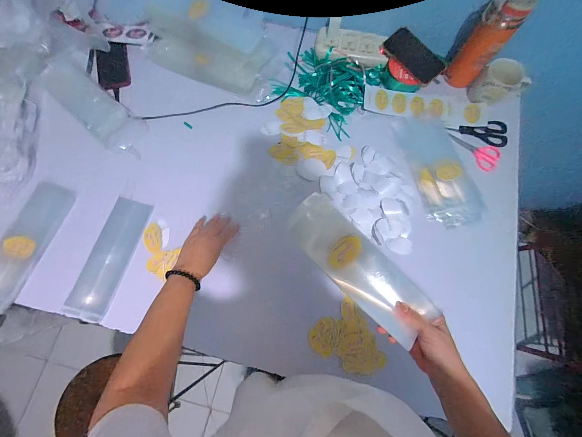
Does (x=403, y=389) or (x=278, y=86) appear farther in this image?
(x=278, y=86)

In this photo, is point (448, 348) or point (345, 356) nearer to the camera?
point (448, 348)

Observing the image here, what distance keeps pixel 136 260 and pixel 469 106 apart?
0.929 meters

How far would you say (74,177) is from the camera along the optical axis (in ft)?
2.027

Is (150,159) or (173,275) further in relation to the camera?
(150,159)

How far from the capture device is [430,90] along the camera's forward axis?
69.2cm

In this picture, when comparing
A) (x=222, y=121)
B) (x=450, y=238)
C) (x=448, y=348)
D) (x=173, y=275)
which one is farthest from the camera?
(x=222, y=121)

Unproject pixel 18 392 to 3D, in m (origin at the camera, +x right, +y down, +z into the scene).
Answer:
(-1.269, 0.810, 1.173)

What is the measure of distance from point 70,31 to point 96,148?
35.9 centimetres

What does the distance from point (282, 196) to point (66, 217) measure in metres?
0.512

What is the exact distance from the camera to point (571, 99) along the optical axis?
565mm

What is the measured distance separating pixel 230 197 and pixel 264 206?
3.79 inches

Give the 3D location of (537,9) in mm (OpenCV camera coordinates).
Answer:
(675, -571, 692)

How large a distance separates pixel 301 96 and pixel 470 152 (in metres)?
0.473

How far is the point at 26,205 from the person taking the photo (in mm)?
586

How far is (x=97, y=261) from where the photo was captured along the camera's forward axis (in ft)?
1.867

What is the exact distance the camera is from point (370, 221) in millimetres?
599

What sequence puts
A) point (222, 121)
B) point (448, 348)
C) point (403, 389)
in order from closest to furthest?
point (448, 348), point (403, 389), point (222, 121)

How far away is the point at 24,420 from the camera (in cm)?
115.7

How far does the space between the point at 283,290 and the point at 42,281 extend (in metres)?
0.534

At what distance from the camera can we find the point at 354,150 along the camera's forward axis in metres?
0.656

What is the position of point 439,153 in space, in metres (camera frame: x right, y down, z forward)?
(0.390, -0.169, 0.662)

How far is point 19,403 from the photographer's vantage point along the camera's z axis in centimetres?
117.2
